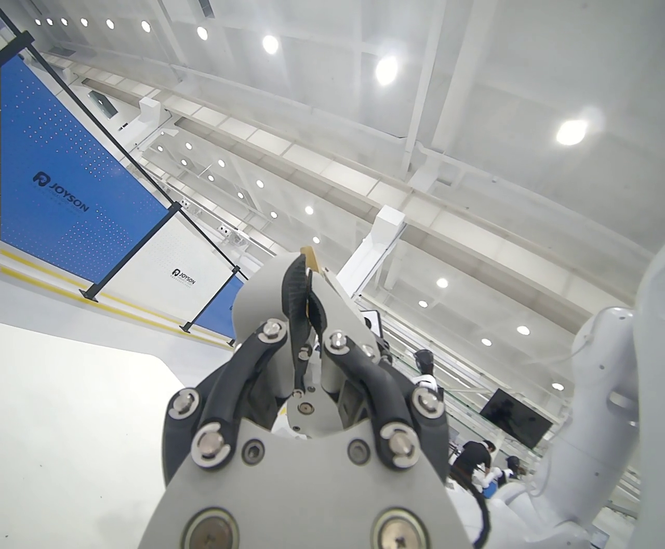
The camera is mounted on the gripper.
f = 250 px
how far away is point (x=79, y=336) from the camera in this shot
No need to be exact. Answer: Approximately 1.5 meters
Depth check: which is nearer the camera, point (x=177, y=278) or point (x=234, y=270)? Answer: Point (x=177, y=278)
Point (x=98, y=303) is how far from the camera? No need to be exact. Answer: Approximately 2.1 meters
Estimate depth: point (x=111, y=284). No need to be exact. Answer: Approximately 2.3 meters
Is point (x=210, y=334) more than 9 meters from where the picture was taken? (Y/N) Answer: N
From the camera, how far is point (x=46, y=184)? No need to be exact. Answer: Approximately 1.5 meters
